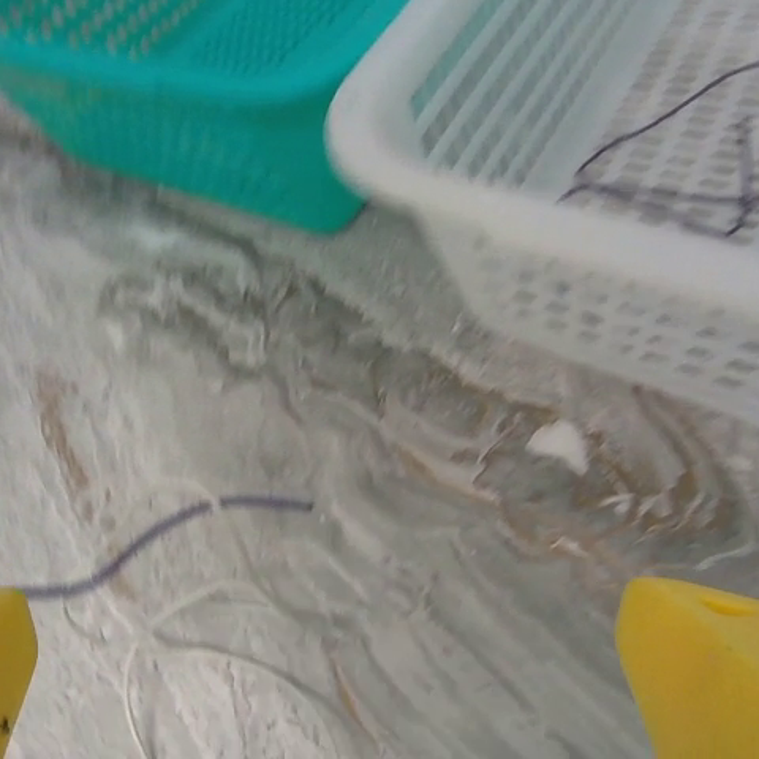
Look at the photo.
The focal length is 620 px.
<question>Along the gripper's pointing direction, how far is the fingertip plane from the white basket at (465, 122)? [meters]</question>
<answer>0.169 m.</answer>
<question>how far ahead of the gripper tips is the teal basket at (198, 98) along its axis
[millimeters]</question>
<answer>152 mm.</answer>
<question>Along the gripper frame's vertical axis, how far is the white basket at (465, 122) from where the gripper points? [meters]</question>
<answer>Up: 0.062 m.</answer>
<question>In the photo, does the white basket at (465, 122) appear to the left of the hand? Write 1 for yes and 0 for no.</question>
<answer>0</answer>
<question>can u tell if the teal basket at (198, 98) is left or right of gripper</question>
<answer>Left.</answer>
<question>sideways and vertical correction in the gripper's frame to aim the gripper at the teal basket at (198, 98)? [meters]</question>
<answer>Left: 0.040 m, then up: 0.069 m.</answer>
